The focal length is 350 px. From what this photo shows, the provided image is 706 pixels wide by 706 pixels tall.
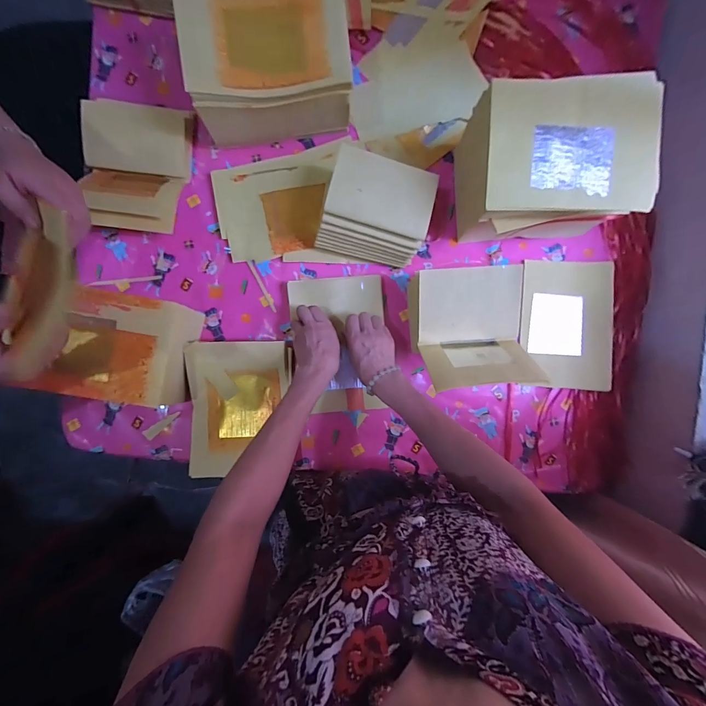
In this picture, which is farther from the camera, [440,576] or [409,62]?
[409,62]

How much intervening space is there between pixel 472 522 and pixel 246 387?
16.01 inches

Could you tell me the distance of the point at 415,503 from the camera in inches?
14.37

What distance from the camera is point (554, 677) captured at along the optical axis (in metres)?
0.189

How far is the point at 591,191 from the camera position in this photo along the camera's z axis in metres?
0.468

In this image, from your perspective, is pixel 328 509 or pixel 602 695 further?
pixel 328 509

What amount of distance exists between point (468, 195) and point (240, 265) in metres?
0.401

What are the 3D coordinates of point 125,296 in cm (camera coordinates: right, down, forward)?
(-33.0, -8.1, 50.1)

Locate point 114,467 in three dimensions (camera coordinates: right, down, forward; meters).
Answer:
(-0.868, 0.415, 1.256)

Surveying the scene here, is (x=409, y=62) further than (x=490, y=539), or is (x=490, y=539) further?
(x=409, y=62)

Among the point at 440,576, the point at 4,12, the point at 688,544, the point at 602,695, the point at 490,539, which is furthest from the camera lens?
the point at 4,12

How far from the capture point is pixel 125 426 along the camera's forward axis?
1.994 feet

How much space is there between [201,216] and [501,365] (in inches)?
21.78

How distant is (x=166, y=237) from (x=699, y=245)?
867 mm

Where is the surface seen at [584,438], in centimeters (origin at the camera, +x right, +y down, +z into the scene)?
(41.7, 15.3, 62.2)

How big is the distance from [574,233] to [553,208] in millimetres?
201

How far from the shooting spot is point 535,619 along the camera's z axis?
215mm

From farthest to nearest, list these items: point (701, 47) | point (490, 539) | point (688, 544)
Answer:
point (701, 47), point (688, 544), point (490, 539)

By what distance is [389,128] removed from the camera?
2.059 ft

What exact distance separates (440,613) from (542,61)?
2.669 ft

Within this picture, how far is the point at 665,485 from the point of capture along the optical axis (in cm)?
52.1

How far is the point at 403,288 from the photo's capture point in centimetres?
62.7

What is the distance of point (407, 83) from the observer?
61.8cm
